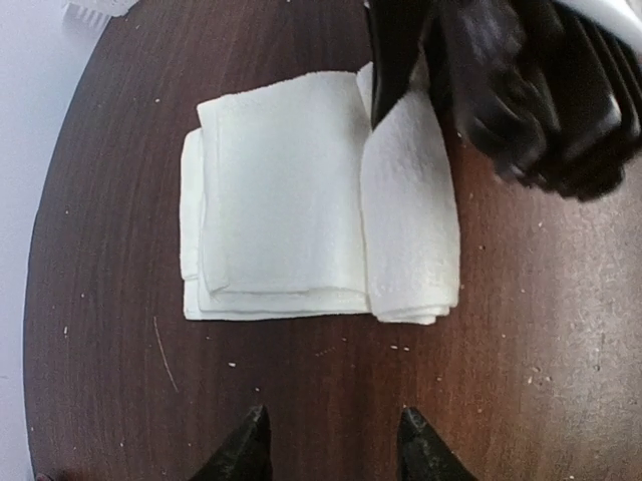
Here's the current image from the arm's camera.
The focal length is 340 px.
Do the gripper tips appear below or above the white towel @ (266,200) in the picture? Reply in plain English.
The gripper tips appear below the white towel @ (266,200) in the picture.
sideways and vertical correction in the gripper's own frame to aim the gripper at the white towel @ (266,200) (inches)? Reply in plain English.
To line the gripper up with the white towel @ (266,200) in its own frame, it should move 1.4 inches left and 1.5 inches up.
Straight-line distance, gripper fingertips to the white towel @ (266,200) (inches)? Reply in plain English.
From the end effector fingertips to the white towel @ (266,200) it is 4.7 inches.
